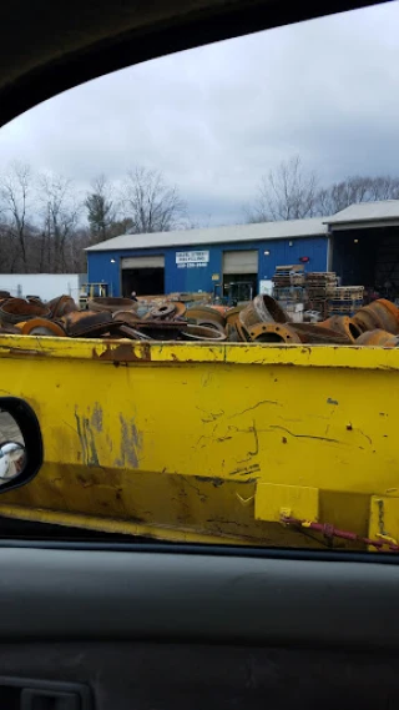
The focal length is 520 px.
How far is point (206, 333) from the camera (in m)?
3.996
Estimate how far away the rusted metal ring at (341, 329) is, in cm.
424.6
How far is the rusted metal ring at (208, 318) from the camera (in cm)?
498.0
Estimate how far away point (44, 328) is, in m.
3.783
